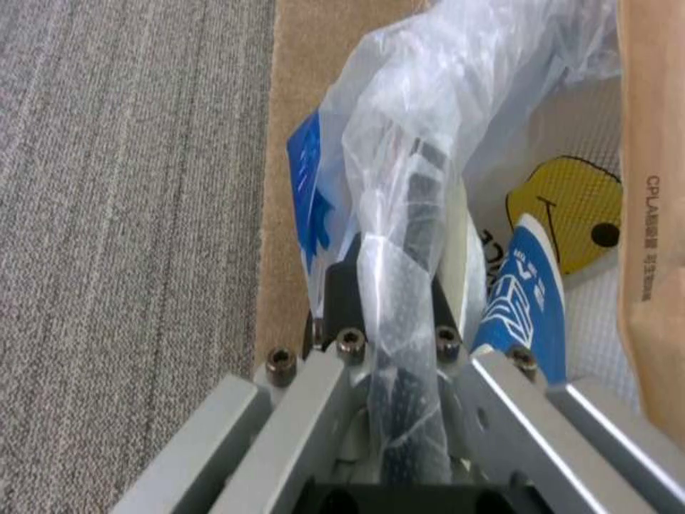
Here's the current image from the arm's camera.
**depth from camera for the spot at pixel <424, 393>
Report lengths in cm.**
around 9.0 cm

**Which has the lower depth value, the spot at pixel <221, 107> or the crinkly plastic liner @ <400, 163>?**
the crinkly plastic liner @ <400, 163>

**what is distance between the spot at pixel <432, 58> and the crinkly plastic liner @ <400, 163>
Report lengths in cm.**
around 3.3 cm

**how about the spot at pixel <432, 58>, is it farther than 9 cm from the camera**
yep

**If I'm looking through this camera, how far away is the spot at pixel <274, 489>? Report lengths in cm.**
around 6.0 cm

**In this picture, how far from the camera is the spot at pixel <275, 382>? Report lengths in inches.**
around 3.7 in

